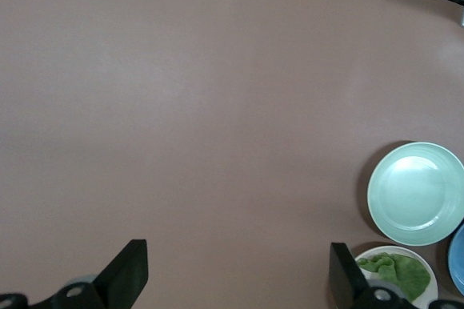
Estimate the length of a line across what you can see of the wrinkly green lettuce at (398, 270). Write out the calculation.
Real span ≈ 11.8 cm
Opposite edges: (377, 255), (425, 288)
Span in the image = √((425 - 377)² + (288 - 255)²) = 58 px
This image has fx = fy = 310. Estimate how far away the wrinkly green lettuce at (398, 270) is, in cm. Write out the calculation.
Depth = focal length · real span / span in the image = 310 · 11.8 / 58 = 63.1 cm
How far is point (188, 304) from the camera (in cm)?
59.4
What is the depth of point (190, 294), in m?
0.59
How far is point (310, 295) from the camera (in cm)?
60.5
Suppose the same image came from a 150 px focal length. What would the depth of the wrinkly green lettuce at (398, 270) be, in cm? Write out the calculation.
Depth = focal length · real span / span in the image = 150 · 11.8 / 58 = 30.5 cm
